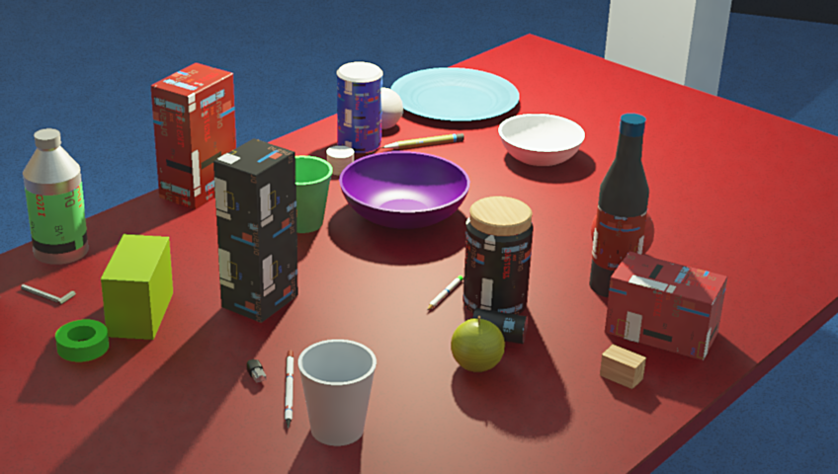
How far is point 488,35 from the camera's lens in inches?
164.58

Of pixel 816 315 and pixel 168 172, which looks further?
pixel 168 172

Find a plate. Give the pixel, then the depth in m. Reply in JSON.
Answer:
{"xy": [456, 94], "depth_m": 2.150}

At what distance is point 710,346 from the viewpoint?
154.4cm

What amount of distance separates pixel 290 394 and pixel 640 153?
498mm

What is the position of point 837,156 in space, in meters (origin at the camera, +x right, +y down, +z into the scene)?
(0.633, -0.122, 2.000)

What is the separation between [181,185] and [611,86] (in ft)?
2.58

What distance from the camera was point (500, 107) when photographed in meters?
2.09

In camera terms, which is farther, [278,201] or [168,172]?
[168,172]

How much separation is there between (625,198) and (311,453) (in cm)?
48.9

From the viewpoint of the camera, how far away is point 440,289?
5.379 feet

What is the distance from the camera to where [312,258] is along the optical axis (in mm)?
1697

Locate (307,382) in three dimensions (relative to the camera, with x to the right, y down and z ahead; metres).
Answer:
(-0.112, 0.147, 1.333)

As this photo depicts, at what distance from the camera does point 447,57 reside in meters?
4.01

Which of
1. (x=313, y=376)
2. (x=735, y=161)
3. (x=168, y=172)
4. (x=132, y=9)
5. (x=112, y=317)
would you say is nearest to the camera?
(x=313, y=376)

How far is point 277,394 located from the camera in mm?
1444

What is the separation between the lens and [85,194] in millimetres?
3191

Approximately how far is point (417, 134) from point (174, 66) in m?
2.02
